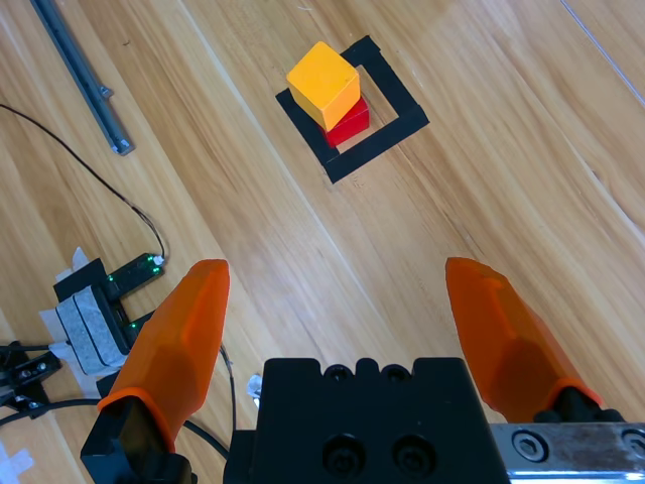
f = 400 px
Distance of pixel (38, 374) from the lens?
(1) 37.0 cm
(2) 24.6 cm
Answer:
(1) 37.0 cm
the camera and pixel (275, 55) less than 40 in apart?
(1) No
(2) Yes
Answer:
(2) Yes
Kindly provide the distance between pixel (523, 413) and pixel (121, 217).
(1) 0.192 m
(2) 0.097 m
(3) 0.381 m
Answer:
(3) 0.381 m
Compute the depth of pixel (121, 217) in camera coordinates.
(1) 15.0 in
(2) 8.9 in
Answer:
(1) 15.0 in
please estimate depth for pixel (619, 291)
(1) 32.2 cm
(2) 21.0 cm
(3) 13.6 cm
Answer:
(1) 32.2 cm
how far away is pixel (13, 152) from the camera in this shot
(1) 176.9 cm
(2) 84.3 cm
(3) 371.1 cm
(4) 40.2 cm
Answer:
(4) 40.2 cm
